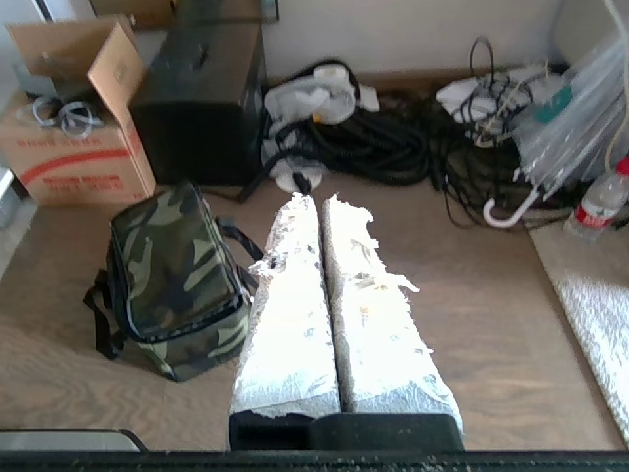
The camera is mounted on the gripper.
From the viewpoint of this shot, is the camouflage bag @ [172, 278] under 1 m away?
yes
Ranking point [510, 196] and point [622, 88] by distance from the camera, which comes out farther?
point [510, 196]
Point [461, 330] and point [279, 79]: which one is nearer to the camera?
point [461, 330]
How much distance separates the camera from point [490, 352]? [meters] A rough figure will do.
0.79 m
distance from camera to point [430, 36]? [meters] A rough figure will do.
1.21 m
